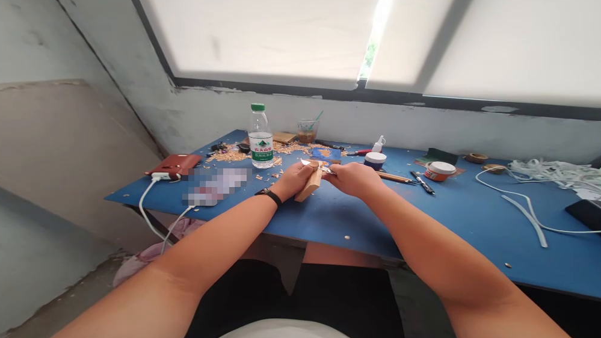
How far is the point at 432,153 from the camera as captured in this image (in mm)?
713

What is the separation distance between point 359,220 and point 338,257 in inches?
5.93

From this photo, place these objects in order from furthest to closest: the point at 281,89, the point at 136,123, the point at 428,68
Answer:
the point at 136,123
the point at 281,89
the point at 428,68

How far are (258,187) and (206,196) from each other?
12.7 centimetres

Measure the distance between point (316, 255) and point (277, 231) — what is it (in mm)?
188

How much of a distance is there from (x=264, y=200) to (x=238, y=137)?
22.41 inches

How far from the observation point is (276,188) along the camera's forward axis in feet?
1.275

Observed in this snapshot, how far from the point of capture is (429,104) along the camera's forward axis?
26.84 inches

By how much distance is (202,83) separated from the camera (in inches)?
34.46

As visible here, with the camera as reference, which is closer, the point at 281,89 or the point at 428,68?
the point at 428,68

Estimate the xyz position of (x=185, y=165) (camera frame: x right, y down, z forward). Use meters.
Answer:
(-0.324, -0.009, 0.543)

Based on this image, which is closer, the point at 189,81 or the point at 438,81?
the point at 438,81

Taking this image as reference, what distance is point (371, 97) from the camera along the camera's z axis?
710mm

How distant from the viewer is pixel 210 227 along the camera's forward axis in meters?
0.291

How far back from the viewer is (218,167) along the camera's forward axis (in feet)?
1.953

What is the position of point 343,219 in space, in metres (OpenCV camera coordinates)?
(0.093, 0.144, 0.384)

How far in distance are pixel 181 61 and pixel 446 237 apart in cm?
112.7

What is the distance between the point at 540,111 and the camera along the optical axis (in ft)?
2.064

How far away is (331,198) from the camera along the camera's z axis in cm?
44.8

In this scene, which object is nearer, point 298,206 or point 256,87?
point 298,206

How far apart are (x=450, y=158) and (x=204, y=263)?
0.819 meters

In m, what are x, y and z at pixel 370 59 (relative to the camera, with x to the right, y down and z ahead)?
(0.231, -0.469, 0.656)

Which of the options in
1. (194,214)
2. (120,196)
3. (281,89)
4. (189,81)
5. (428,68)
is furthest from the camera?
(189,81)
